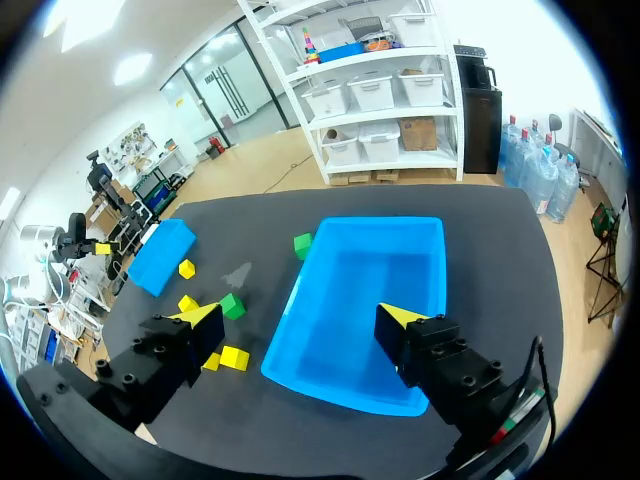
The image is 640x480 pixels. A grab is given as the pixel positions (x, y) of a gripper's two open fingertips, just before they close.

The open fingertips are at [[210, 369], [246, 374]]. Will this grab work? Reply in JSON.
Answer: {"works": false, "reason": "blocked"}

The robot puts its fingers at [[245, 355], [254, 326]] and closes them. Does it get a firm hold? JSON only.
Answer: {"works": false, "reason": "finger_hits_object"}

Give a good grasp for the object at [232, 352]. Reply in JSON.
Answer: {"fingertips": [[237, 375], [242, 345]]}

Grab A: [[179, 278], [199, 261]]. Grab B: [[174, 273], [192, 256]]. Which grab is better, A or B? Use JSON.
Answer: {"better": "A", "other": "misses"}

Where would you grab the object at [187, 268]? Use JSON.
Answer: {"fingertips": [[181, 276], [198, 265]]}

